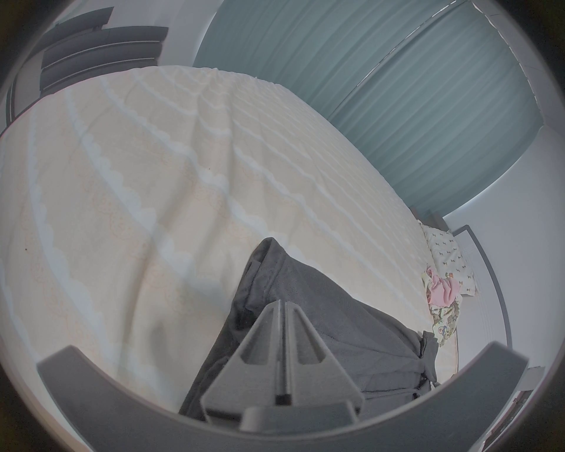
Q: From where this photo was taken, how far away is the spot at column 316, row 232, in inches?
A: 7.9 inches
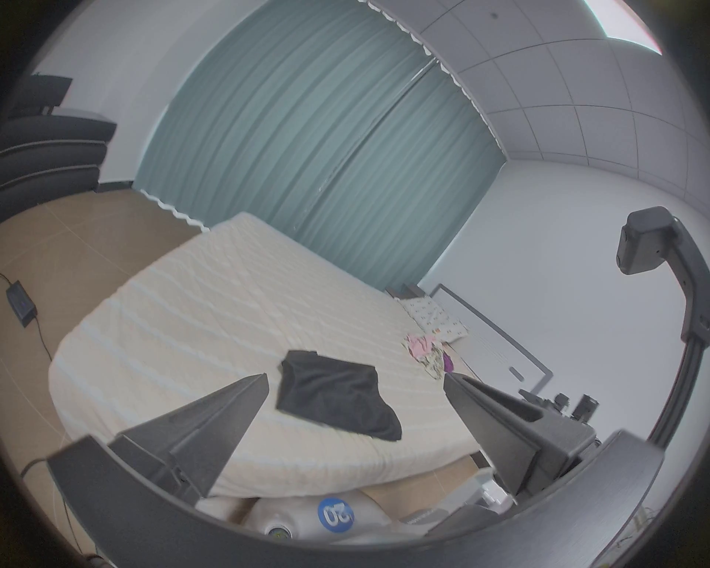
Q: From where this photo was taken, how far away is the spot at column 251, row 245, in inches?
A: 33.0 inches
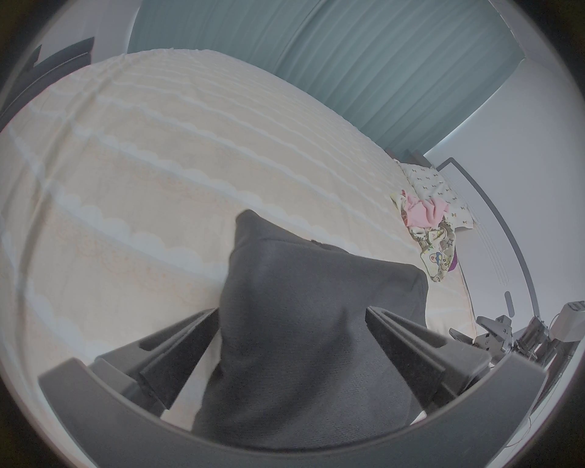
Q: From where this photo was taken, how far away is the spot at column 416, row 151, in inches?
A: 51.1 inches
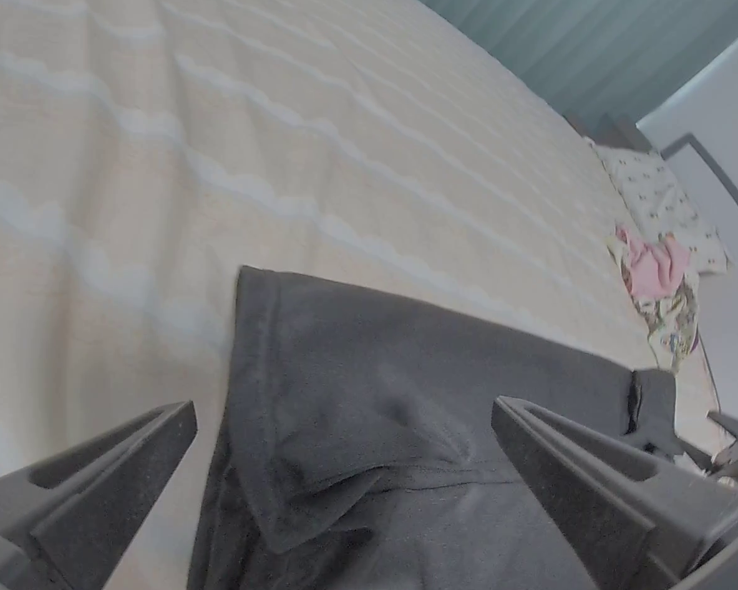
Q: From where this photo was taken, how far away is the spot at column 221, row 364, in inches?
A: 4.6 inches
